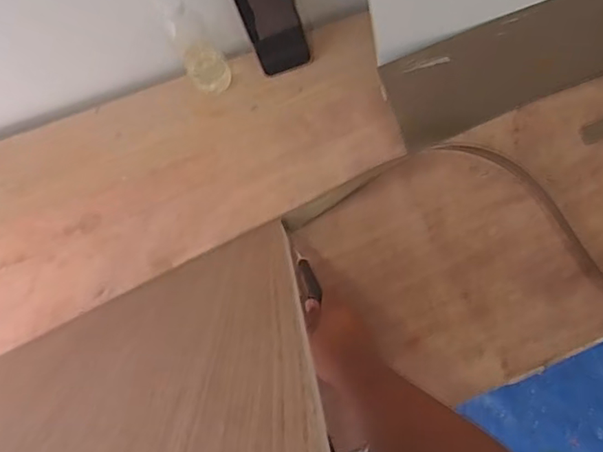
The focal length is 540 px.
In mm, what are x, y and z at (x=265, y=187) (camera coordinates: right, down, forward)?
(-45, -56, 794)

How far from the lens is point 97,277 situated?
79.7cm

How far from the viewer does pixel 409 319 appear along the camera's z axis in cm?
70.2

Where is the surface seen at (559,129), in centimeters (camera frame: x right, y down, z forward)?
(37.6, -14.1, 73.5)

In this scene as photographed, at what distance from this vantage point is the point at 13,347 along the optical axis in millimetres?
785

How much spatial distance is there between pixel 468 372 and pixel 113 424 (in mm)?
444

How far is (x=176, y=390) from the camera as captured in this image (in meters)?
0.372

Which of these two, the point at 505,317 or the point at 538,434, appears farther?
the point at 538,434

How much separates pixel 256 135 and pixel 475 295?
390 mm

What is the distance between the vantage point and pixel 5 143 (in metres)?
0.897

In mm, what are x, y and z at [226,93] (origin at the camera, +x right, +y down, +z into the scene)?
(-107, -203, 846)

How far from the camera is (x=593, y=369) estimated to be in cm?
117.2

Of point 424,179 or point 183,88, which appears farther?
point 183,88

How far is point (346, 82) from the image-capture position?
2.672ft

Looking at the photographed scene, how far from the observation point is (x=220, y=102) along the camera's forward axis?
0.844 meters

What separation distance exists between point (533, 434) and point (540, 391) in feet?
0.343

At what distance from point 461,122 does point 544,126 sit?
0.402ft

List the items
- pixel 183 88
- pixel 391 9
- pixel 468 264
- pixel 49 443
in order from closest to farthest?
pixel 49 443, pixel 391 9, pixel 468 264, pixel 183 88

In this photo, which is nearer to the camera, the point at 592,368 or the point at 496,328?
the point at 496,328

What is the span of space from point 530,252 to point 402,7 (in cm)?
36.2

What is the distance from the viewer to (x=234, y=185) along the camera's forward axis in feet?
2.636

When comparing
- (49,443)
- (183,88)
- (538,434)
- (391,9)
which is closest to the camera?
(49,443)

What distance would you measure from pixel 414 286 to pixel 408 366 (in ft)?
0.333
